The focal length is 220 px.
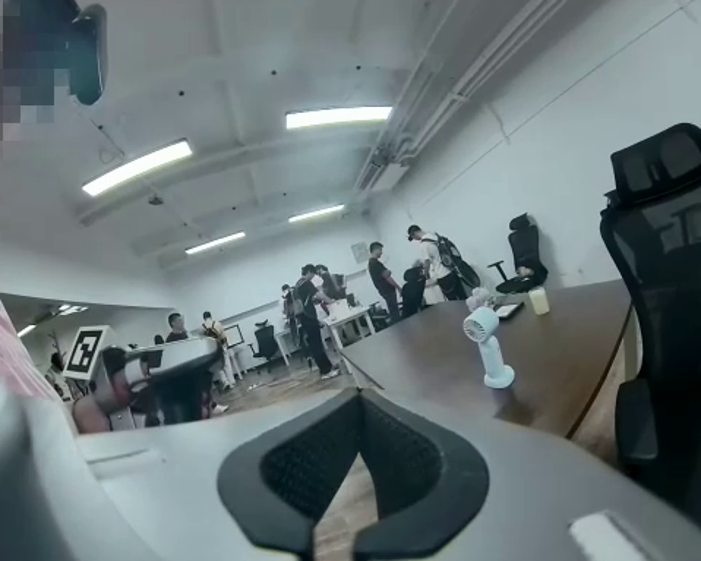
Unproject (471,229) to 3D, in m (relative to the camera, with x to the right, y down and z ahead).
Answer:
(1.929, -0.820, 3.179)

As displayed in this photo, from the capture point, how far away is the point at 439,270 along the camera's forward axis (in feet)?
9.655

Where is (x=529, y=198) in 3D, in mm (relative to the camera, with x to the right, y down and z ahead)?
(2185, -1013, 2150)

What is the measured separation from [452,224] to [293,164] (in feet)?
9.823

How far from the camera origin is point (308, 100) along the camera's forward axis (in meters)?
2.488

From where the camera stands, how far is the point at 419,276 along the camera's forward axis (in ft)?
8.140

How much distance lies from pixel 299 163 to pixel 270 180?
2.142 feet

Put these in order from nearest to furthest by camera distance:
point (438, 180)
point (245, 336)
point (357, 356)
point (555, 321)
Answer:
1. point (555, 321)
2. point (357, 356)
3. point (438, 180)
4. point (245, 336)

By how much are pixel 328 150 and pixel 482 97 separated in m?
2.412

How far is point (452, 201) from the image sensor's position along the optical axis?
11.012 feet

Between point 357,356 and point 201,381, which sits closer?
point 201,381

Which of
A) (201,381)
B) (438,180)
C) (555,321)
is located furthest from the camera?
(438,180)

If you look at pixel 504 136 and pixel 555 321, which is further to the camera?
pixel 504 136

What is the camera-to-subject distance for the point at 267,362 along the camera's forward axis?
16.865ft

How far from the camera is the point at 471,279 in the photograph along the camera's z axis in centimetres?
281.8

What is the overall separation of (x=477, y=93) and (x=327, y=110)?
2.122 metres

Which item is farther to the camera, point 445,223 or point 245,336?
point 245,336

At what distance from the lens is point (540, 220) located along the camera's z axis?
6.871ft

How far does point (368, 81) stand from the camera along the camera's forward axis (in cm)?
241.8

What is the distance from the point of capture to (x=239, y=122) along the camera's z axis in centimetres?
233.0

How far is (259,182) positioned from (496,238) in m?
4.063

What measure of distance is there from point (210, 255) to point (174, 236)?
108.2 centimetres

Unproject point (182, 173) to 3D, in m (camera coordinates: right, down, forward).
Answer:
(-2.481, -1.552, 2.627)
